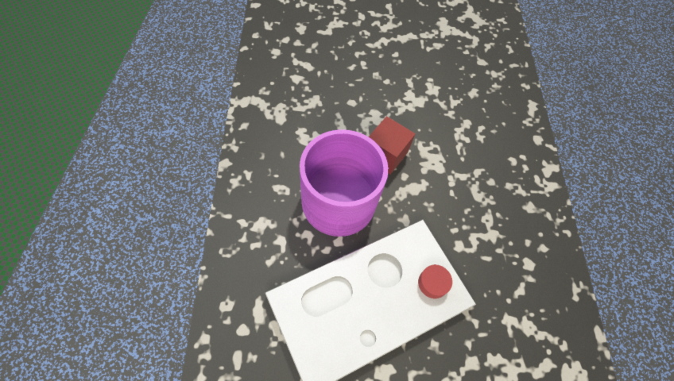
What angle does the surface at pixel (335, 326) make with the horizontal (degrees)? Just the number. 0
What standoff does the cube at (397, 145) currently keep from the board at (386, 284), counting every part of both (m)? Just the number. 0.04
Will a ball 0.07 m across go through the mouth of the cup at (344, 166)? no
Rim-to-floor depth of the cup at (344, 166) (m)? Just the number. 0.04
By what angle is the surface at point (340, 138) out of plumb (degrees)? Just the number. 0
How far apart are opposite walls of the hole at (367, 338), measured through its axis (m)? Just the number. 0.01
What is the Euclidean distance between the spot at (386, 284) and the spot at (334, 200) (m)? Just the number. 0.06
